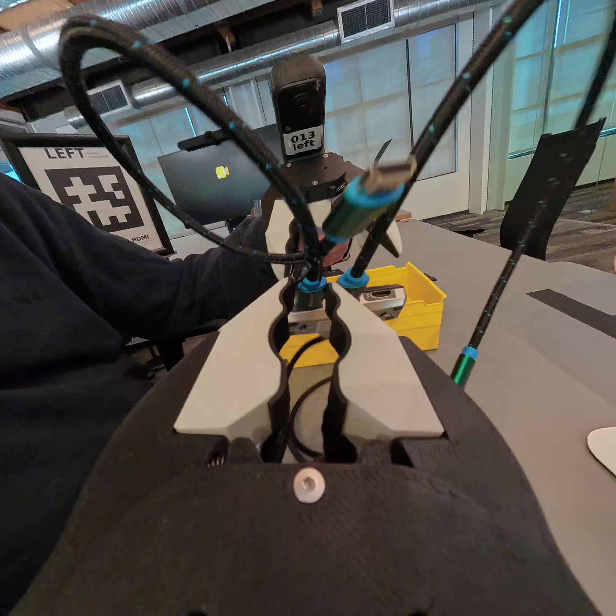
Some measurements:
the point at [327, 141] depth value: 4.56 metres.
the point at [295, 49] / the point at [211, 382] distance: 4.92 metres.
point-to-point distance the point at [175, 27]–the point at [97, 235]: 3.60 metres.
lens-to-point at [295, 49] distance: 3.51 metres.
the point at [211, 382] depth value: 0.08 metres.
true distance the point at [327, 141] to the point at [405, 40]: 1.75 metres.
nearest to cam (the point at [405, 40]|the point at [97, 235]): The point at [97, 235].
